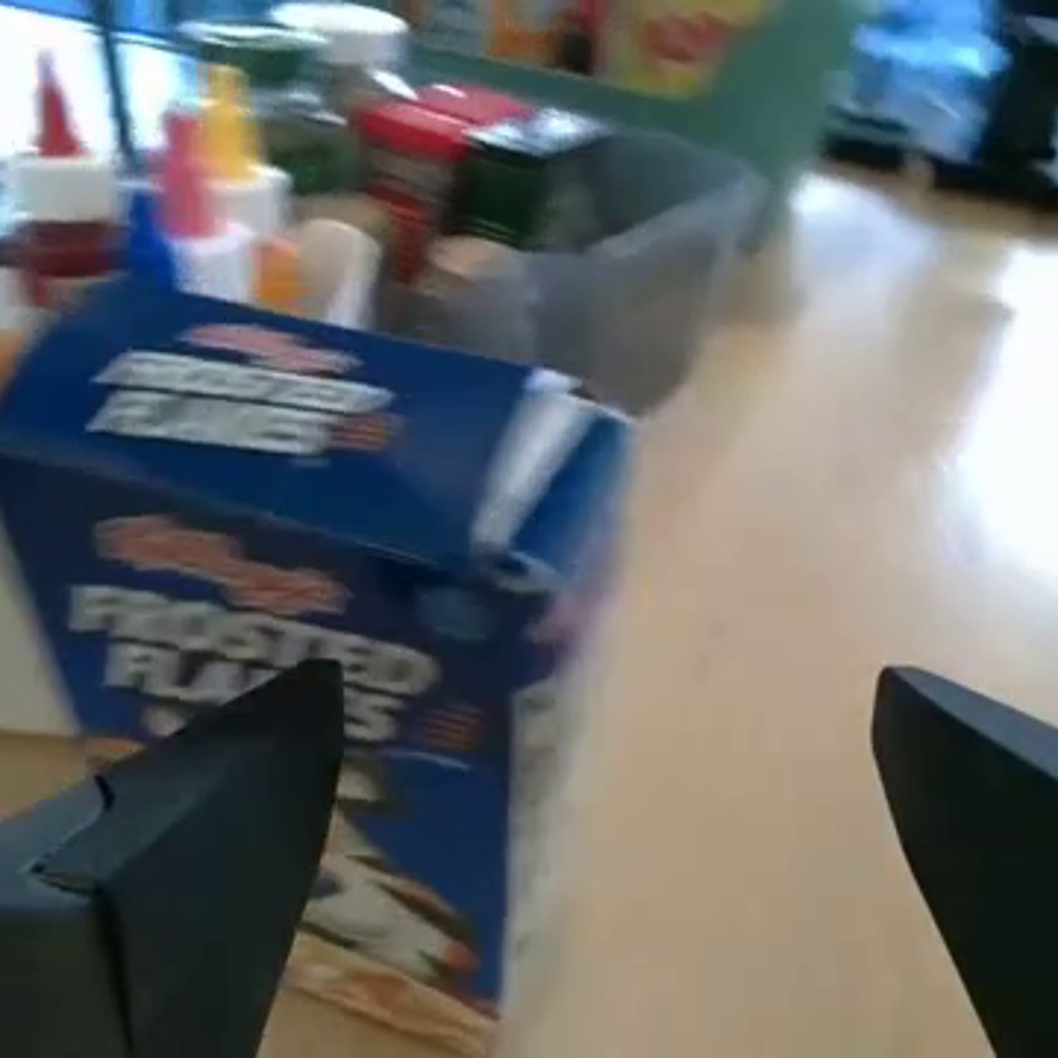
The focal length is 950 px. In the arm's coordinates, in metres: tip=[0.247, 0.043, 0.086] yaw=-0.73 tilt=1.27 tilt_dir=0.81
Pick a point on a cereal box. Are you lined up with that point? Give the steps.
Cereal box: pixel (315, 648)
Going straight down, the gripper lands: below the image
Gap right in the image ≈ -0.034 m
Gap up in the image ≈ 0.005 m
Image right, in the arm's axes = (cos(yaw), sin(yaw)) = (cos(-0.73), sin(-0.73)) = (0.745, -0.667)
Image up, in the arm's axes = (-sin(yaw), cos(yaw)) = (0.667, 0.745)
Move = gap right × image right + gap up × image up = -0.034 × (0.745, -0.667) + 0.005 × (0.667, 0.745) = (-0.022, 0.026) m
Target = tip + move = (0.247, 0.043) + (-0.022, 0.026) = (0.225, 0.069) m
Length of the move = √((-0.022)² + 0.026²) = 0.034 m
Lined up (within 0.02 m)? 0.034 ≥ 0.02, so no
